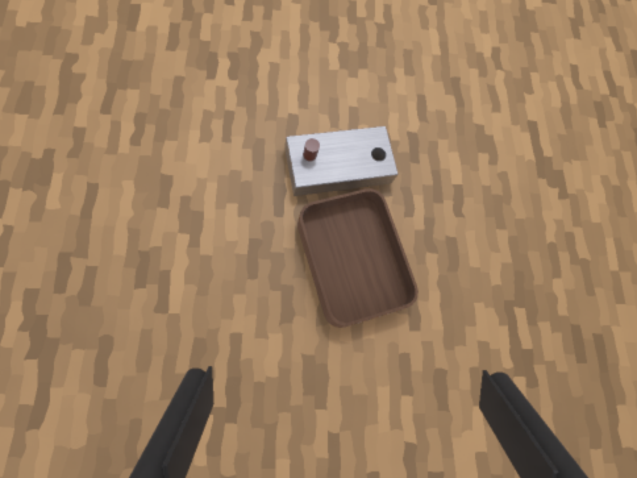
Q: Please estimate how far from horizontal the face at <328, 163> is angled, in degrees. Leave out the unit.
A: 0
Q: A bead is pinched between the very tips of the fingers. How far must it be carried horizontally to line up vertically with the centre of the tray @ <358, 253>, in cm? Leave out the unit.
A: 8
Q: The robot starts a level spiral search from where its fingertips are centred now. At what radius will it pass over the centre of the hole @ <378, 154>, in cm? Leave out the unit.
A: 16
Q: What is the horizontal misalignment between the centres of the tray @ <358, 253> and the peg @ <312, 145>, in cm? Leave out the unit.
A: 8
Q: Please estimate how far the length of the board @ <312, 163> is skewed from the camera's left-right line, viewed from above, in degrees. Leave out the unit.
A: 11
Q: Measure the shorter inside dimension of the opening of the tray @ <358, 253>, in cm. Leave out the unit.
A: 6
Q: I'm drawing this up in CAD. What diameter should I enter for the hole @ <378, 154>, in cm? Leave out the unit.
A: 1
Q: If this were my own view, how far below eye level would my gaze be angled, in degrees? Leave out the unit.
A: 72
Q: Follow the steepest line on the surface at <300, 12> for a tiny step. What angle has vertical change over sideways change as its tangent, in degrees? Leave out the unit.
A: 0
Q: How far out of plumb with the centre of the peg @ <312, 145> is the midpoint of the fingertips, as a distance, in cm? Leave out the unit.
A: 15
